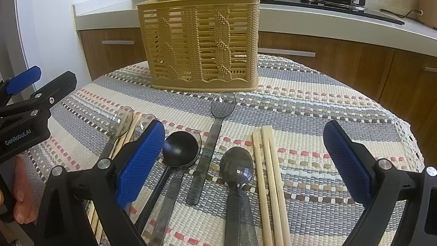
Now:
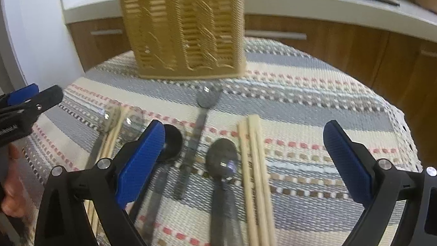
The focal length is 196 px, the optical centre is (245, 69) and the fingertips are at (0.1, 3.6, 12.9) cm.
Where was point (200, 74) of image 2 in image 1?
[214, 86]
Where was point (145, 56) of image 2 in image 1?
[159, 66]
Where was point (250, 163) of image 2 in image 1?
[265, 171]
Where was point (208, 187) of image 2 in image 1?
[222, 193]
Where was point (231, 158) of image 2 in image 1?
[246, 166]
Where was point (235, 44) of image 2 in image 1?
[249, 59]
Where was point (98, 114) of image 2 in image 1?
[109, 120]
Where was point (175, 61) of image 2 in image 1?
[189, 73]
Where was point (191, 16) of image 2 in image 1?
[206, 29]
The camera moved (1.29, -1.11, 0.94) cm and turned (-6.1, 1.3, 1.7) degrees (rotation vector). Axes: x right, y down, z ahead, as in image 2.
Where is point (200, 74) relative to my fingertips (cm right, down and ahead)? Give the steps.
In image 1: (214, 86)
Lens distortion: small
Without the rotation = (214, 86) rotated by (6.1, -1.3, -1.7) degrees = (210, 66)
Parallax in x = 210 − 200 = 10 px
Pixels from centre = 210 − 245 = -35 px
Depth = (focal length × move right − pixels from centre × move ahead) ÷ parallax = (196 × 1.29 − (-35) × 0.94) ÷ 10 = (252.84 − (-32.9)) ÷ 10 = 285.74 ÷ 10 = 28.6 cm
Right of the camera ≈ -6.7 cm
Down from the camera ≈ 0.6 cm
Offset = (right, down, depth) − fingertips = (-6.7, 0.6, 28.6) − (0.1, 3.6, 12.9) = (-6.8, -3.0, 15.7) cm
Between the fingers? no
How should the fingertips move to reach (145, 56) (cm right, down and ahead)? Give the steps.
In image 1: (159, 66)
Lens distortion: too large to triangulate
Estimated depth ≈ 28.2 cm
Right of the camera ≈ -16.0 cm
Down from the camera ≈ -2.1 cm
Offset = (right, down, depth) − fingertips = (-16.0, -2.1, 28.2) − (0.1, 3.6, 12.9) = (-16.1, -5.7, 15.3) cm
Between the fingers? no
